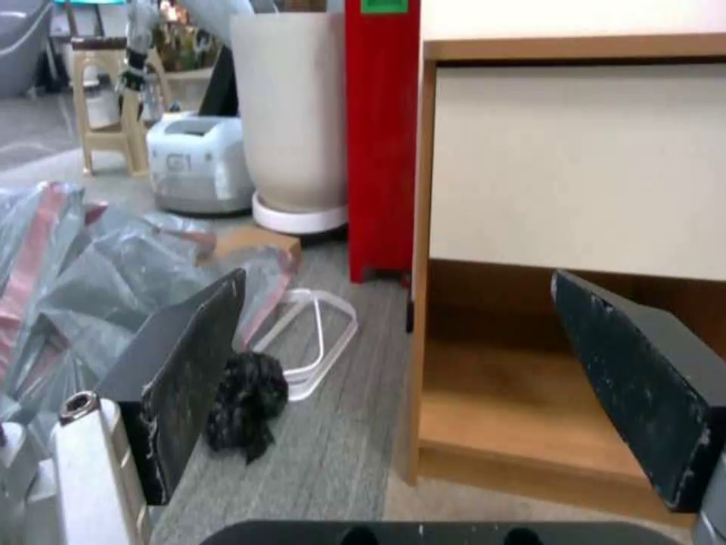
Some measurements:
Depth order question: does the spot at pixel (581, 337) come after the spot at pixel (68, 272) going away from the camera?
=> no
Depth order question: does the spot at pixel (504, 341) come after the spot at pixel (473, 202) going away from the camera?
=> yes
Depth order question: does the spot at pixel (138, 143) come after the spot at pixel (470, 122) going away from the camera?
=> yes
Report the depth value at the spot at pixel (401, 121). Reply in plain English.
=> Somewhere near 82.0 centimetres.
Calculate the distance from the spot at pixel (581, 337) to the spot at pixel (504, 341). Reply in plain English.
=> It comes to 58.1 centimetres.
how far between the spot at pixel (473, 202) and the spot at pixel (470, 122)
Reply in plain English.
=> Roughly 6.0 centimetres.
